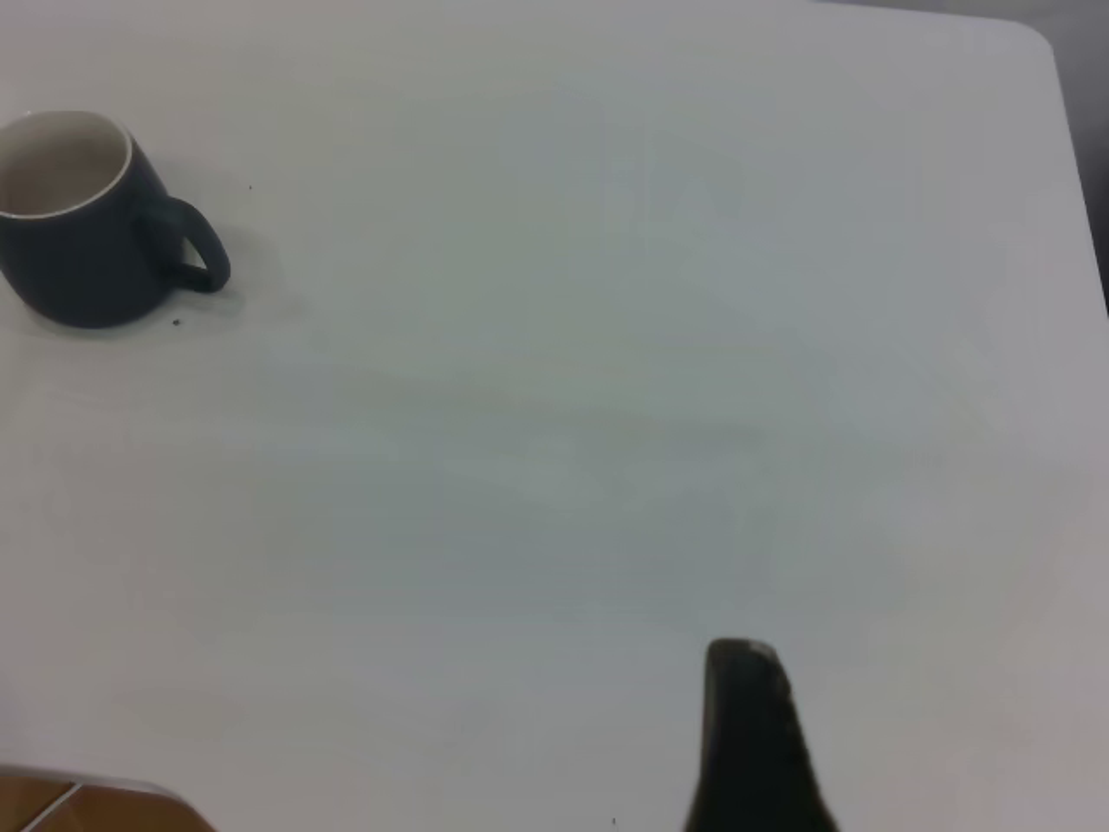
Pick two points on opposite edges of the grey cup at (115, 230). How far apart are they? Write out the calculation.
Physical size ~ 10.2 cm
Edges: (115, 123), (115, 324)
Apparent size = 324 - 123 = 201 px
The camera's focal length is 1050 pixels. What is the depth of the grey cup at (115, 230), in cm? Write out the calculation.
Depth = focal length * physical size / apparent size = 1050 * 10.2 / 201 = 53.3 cm
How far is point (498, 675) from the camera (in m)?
0.464
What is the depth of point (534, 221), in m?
0.598
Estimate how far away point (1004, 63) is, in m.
0.666
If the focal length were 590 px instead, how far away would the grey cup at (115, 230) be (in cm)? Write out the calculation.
Depth = focal length * physical size / apparent size = 590 * 10.2 / 201 = 29.9 cm
